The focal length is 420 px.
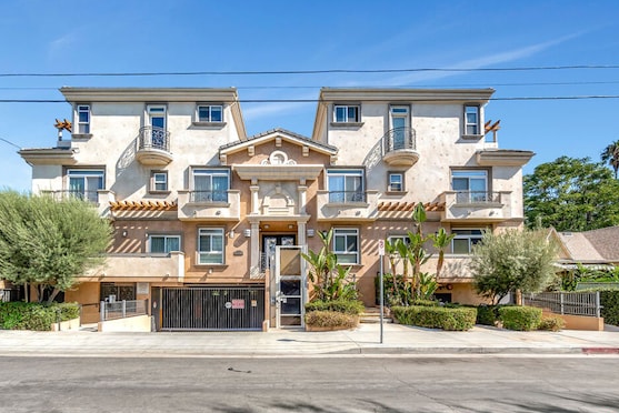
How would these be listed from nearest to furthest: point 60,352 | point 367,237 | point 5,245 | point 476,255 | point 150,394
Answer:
point 150,394 < point 60,352 < point 5,245 < point 476,255 < point 367,237

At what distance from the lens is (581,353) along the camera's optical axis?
1274 centimetres

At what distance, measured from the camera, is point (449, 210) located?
74.8 ft

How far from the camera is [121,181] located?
22978 millimetres

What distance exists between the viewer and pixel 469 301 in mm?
22983

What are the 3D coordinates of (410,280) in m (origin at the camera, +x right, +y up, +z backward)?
(5.11, -3.76, -21.33)

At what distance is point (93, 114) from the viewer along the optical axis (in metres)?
23.4

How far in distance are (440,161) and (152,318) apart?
58.6 ft

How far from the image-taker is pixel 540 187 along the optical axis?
164ft

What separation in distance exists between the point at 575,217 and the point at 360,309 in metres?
42.2

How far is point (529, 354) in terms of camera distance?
12381mm

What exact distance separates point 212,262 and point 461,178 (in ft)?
48.4

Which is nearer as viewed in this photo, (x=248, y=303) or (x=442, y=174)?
(x=248, y=303)

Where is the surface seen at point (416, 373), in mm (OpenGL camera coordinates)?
(2385, -3751, -9375)

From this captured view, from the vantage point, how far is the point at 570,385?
851 cm

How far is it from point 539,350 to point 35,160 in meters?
25.0

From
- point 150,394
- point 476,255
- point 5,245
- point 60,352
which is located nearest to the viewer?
point 150,394

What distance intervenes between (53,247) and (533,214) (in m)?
49.5

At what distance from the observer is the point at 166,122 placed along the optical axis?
77.7 feet

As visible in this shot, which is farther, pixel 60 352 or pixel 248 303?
pixel 248 303

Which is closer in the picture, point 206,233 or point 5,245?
point 5,245

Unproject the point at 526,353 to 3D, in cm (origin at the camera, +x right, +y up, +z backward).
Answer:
(639, -435, -1250)

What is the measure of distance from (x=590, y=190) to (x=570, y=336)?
40338 mm
